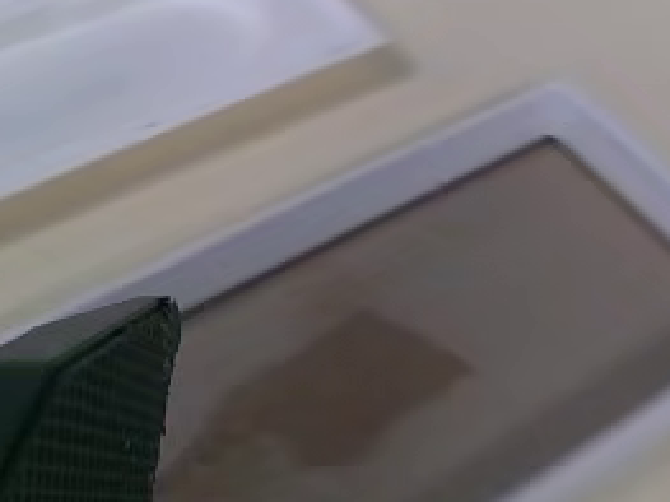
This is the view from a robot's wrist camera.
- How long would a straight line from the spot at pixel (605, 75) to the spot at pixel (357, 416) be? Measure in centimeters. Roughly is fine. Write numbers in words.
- Thirteen centimetres
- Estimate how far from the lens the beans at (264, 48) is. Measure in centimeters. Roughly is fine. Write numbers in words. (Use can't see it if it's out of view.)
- can't see it
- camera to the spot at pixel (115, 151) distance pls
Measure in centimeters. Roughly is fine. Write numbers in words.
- Twenty-eight centimetres
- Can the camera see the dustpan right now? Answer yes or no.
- No
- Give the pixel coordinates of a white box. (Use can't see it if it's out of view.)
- (398, 391)
